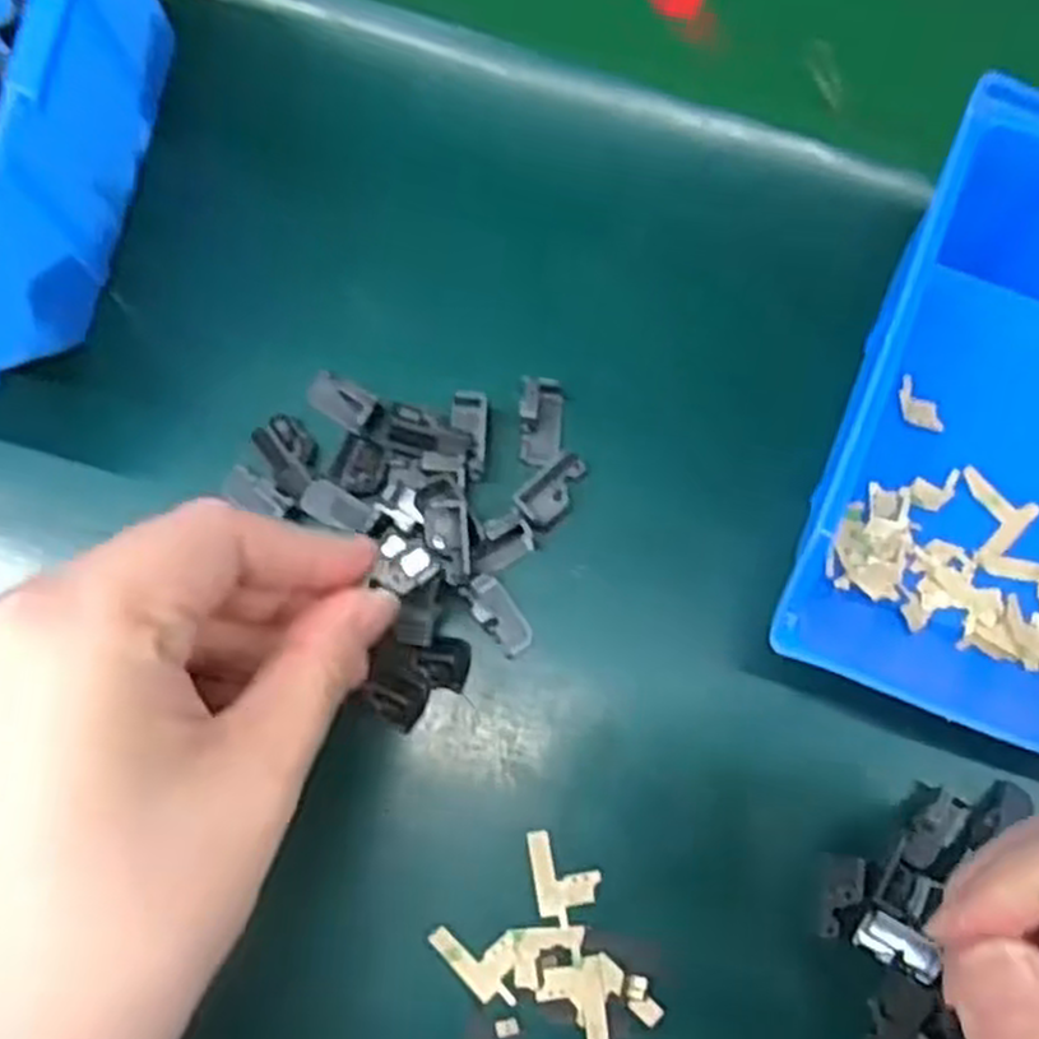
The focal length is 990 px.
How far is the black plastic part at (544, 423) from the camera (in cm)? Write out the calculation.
Opposite edges: (542, 378), (539, 468)
Actual size: about 2.4 cm
Size in pixels = sqrt((542 - 539)^2 + (468 - 378)^2) = 90 px
Depth = focal length * actual size / size in pixels = 990 * 2.4 / 90 = 26.4 cm
